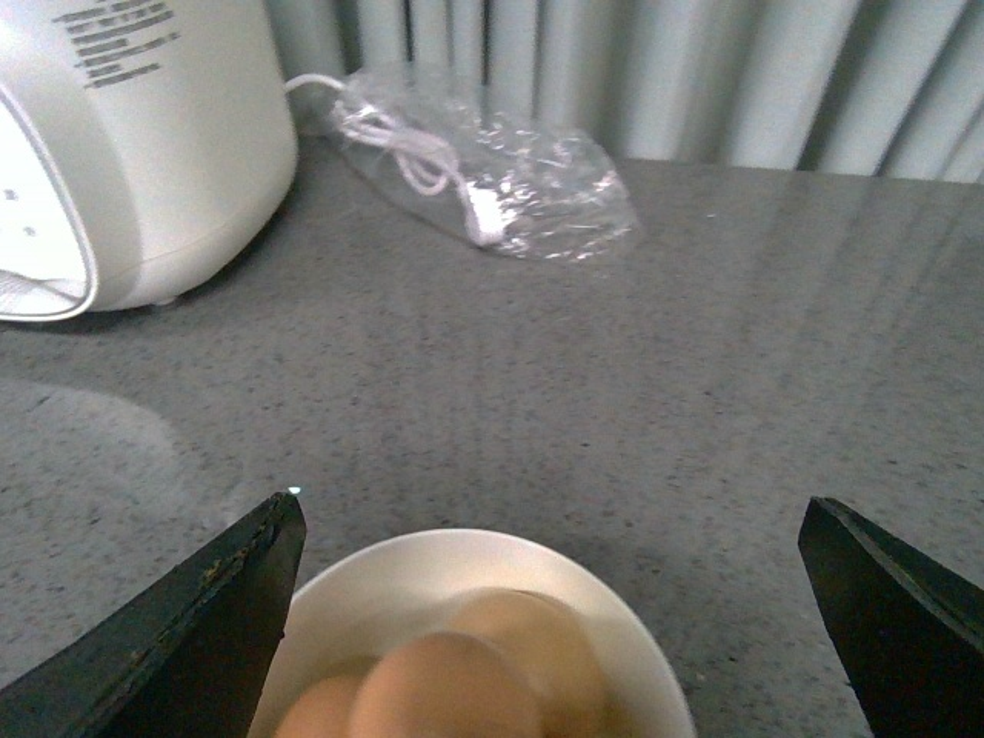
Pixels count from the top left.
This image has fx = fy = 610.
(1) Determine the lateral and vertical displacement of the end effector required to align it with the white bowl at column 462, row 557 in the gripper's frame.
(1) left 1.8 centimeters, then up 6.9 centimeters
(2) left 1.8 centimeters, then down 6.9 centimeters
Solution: 2
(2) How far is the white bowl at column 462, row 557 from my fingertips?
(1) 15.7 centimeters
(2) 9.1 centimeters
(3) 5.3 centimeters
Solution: 2
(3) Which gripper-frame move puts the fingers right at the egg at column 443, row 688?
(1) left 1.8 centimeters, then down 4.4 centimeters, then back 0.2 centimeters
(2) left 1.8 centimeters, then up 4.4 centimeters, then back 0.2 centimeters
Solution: 1
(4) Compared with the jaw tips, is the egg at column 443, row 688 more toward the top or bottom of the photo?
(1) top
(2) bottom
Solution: 2
